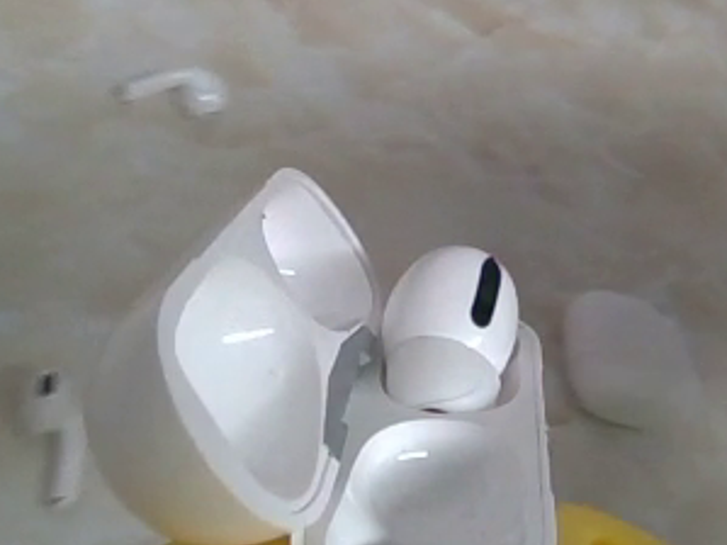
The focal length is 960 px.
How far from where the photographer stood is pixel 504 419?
96 mm

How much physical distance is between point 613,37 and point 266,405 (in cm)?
41.5

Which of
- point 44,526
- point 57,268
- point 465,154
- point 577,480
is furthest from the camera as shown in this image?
point 465,154

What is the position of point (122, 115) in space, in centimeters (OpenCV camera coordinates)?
(-7.6, -5.0, 30.7)

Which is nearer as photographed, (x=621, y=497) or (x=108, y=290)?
(x=108, y=290)

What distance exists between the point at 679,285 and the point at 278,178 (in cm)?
28.6

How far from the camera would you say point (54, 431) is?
23.8cm

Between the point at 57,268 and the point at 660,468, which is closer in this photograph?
the point at 57,268

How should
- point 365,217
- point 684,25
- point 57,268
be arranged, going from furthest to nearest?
1. point 684,25
2. point 365,217
3. point 57,268

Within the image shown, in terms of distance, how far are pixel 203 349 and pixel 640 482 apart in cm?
25.1

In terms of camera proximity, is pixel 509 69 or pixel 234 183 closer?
pixel 234 183

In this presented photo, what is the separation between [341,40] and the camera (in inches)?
14.63

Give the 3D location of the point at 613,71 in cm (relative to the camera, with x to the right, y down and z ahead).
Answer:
(11.7, -9.3, 43.6)

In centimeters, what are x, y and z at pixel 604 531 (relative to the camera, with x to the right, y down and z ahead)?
(2.1, 2.2, 8.3)

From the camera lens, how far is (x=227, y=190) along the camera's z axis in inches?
11.99

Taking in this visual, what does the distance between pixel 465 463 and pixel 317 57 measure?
289 millimetres

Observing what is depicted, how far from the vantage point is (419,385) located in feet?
0.324

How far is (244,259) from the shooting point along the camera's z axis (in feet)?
0.299

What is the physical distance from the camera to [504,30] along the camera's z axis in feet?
1.383

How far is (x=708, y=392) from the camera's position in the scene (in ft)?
1.094

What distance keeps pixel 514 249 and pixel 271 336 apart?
0.850 ft

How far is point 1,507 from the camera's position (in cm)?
22.4
